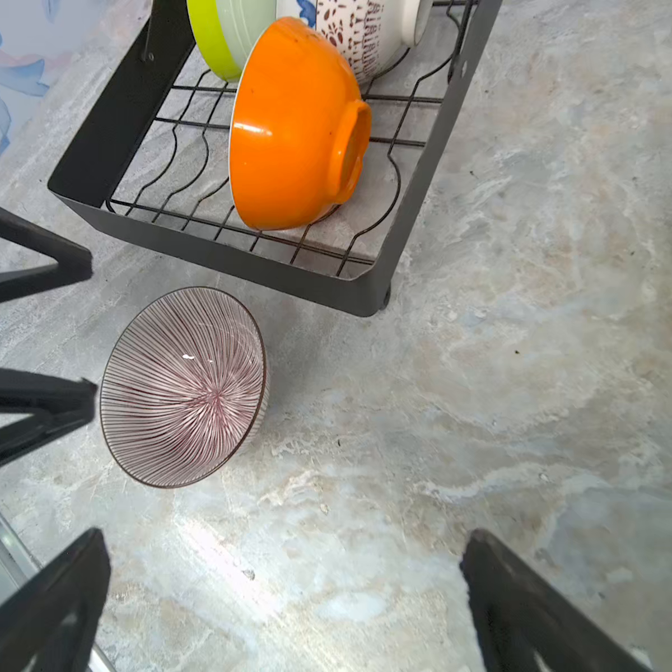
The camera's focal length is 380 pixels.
Against the dish rack at (140, 176), in depth from the camera, the orange bowl at (300, 113) is closer.
If the robot picked up the dish rack at (140, 176), it would carry it to the orange bowl at (300, 113) by moving it to the right in the frame.
